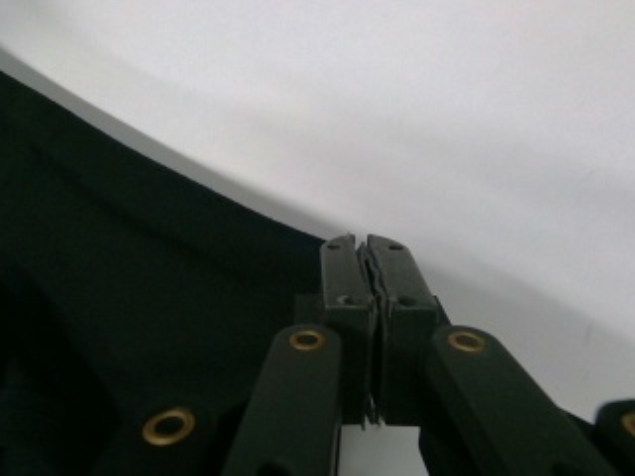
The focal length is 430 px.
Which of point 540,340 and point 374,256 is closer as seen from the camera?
point 374,256

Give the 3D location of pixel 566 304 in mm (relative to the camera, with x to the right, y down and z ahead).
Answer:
(91, 24, 156)

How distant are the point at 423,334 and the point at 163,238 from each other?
15.0 cm

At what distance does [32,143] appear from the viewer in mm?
232

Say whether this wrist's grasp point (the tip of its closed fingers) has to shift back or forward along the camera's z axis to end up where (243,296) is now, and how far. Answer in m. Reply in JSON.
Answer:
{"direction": "forward", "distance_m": 0.067}

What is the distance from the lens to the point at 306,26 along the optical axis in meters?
0.236

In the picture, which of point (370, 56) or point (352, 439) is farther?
point (370, 56)

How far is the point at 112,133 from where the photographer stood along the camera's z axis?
23.2cm

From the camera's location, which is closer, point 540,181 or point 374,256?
point 374,256

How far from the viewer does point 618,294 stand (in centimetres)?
15.4

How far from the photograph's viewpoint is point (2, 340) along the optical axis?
0.619 feet

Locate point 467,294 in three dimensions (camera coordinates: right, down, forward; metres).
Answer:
(0.057, 0.022, 0.165)

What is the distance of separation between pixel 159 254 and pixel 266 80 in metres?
0.105

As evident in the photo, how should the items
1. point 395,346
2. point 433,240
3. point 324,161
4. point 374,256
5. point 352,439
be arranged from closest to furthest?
point 395,346 → point 374,256 → point 352,439 → point 433,240 → point 324,161

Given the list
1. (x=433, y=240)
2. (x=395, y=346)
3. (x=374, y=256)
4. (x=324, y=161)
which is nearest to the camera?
(x=395, y=346)

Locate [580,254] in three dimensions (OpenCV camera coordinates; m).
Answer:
(0.099, 0.006, 0.162)

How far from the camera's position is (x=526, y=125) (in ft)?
0.615

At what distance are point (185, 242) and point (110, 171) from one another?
6.1 centimetres

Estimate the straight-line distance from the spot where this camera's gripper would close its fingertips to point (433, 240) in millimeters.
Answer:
74

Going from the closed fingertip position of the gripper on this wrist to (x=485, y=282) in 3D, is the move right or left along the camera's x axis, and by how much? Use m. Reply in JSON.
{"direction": "right", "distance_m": 0.056}

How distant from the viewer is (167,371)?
175 millimetres

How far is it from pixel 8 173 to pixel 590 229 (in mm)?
281

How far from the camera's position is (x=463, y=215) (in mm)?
177

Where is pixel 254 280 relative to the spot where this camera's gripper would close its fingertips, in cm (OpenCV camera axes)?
(-3.5, 1.1, 6.7)

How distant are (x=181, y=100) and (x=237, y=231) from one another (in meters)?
0.090

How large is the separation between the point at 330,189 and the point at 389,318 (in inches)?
4.84

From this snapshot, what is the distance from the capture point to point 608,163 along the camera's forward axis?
0.174 meters
